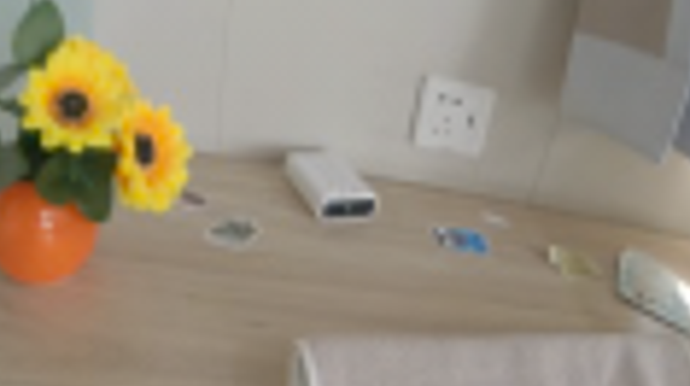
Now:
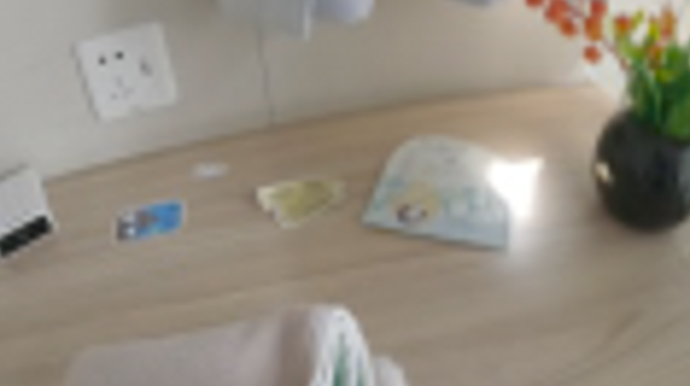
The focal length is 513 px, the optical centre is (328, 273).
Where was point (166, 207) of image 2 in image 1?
[471, 234]
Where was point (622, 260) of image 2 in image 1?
out of view
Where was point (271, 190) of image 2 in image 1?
[554, 250]
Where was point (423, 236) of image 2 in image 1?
[652, 313]
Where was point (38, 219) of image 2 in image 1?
[367, 200]
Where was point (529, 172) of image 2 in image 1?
out of view
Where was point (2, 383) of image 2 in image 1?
[366, 321]
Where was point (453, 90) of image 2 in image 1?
[644, 222]
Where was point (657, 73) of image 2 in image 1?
out of view
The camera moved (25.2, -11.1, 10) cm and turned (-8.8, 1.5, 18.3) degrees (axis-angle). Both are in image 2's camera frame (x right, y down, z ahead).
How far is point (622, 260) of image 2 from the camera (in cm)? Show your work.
Match in image 1: out of view, so can't triangulate
Estimated depth ≈ 34.4 cm
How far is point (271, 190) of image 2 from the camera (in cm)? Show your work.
Match in image 1: (554, 250)
Lens distortion: too large to triangulate
Estimated depth ≈ 43.8 cm
